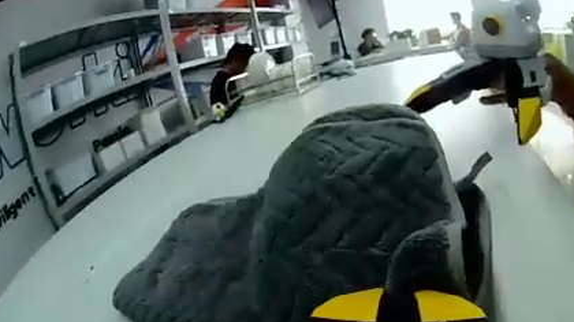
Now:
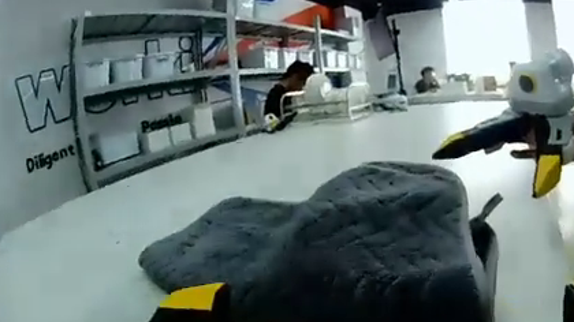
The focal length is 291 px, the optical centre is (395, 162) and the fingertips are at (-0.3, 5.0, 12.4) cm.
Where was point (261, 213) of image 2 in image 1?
[225, 216]
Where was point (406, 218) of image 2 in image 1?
[385, 191]
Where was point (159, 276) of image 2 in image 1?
[138, 316]
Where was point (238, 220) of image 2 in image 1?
[204, 230]
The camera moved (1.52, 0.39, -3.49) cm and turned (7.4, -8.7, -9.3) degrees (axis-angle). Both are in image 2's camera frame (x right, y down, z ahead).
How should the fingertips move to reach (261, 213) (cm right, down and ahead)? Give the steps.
Same point in image 1: (225, 216)
Lens distortion: too large to triangulate
Estimated depth ≈ 29.4 cm
Right of the camera ≈ -14.8 cm
Down from the camera ≈ 5.7 cm
Offset = (right, down, depth) - fingertips = (-14.8, 5.7, 29.4) - (-0.3, 5.0, 12.4) = (-14.5, 0.7, 17.0) cm
Between the fingers? no
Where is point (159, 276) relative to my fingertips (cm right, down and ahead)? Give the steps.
Same point in image 1: (138, 316)
Lens distortion: too large to triangulate
Estimated depth ≈ 18.9 cm
Right of the camera ≈ -22.3 cm
Down from the camera ≈ 10.8 cm
Offset = (right, down, depth) - fingertips = (-22.3, 10.8, 18.9) - (-0.3, 5.0, 12.4) = (-22.0, 5.8, 6.5) cm
Between the fingers? no
